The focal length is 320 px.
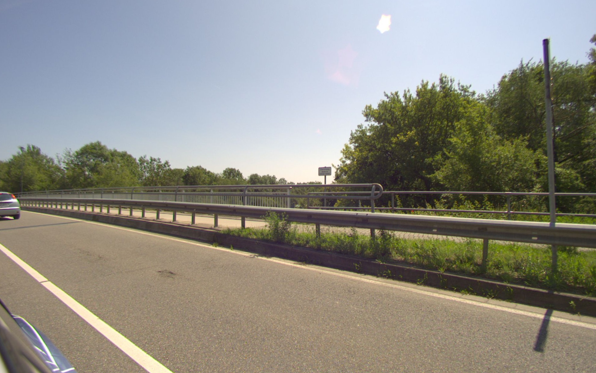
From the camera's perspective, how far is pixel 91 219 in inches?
614

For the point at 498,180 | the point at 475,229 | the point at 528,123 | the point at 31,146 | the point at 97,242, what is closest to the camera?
the point at 475,229

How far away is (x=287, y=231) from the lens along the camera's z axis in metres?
7.27

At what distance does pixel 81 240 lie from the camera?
9.29m

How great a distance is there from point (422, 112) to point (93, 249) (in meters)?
21.7

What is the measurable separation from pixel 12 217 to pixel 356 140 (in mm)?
23321

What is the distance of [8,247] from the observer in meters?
8.23

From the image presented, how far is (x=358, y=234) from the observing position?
24.5 ft

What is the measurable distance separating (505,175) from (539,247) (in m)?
10.3

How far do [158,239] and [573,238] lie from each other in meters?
9.20

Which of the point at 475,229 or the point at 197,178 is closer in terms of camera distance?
the point at 475,229

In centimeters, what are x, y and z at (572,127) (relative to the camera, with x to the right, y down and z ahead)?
(1433, -300, 1677)

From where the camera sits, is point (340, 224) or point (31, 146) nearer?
point (340, 224)

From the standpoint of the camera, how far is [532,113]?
20420 millimetres

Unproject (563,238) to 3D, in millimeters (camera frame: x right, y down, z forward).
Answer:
(3528, 671, 4281)

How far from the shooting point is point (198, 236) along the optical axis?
9132 millimetres

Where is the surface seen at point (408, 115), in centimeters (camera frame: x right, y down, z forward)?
(777, -489, 2244)

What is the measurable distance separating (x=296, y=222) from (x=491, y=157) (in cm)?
1284

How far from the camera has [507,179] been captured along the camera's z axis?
14798 mm

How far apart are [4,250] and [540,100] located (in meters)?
25.8

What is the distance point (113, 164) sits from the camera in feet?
149

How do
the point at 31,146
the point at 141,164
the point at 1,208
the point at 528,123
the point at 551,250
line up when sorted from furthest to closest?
the point at 31,146 > the point at 141,164 > the point at 528,123 > the point at 1,208 > the point at 551,250

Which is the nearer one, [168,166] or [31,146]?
[168,166]
